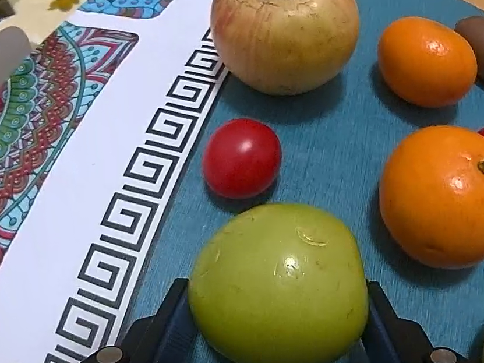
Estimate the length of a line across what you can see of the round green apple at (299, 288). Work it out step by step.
Real size ≈ 5.2 cm
Edge pixels: (188, 288), (366, 288)
Size in the image = 366 - 188 = 178 px
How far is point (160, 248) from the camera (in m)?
0.14
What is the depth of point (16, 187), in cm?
13.9
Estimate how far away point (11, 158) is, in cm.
14.6
